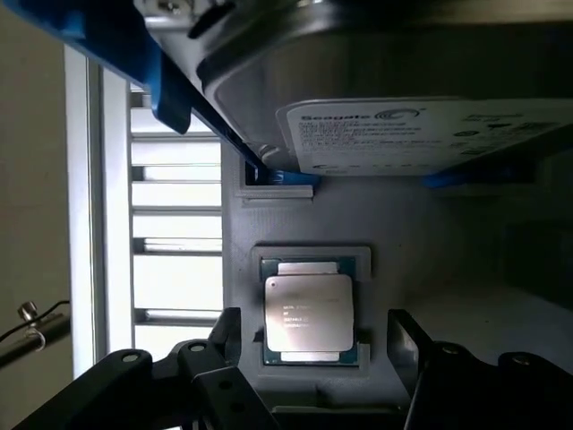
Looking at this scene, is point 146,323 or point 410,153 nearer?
point 410,153

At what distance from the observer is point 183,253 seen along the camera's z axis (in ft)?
0.635

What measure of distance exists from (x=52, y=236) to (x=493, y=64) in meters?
1.318

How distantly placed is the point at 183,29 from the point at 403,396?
0.196 metres

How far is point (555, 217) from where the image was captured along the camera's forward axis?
0.172 meters

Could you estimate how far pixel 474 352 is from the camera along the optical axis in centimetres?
17.9

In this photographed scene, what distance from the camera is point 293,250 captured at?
17.4cm

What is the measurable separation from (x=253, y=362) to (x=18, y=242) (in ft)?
4.159

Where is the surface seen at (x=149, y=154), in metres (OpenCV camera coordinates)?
(-0.075, -0.035, 0.193)

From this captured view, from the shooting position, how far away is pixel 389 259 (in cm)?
17.9

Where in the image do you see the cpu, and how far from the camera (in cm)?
(307,313), 16.9 cm

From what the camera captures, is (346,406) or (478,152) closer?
(478,152)

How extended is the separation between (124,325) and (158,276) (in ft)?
0.115

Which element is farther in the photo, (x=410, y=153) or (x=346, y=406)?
(x=346, y=406)

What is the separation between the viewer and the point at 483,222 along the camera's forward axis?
0.175m

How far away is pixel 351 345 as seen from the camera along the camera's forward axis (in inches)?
6.64

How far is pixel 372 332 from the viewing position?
182 millimetres

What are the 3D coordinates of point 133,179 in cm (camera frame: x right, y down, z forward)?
(-8.4, -2.2, 19.5)
